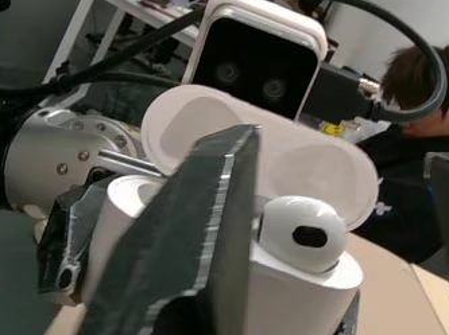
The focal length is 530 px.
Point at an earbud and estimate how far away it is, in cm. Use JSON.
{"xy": [302, 232], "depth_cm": 12.2}
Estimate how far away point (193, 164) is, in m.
0.078
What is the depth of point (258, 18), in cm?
19.2
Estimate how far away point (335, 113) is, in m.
0.217
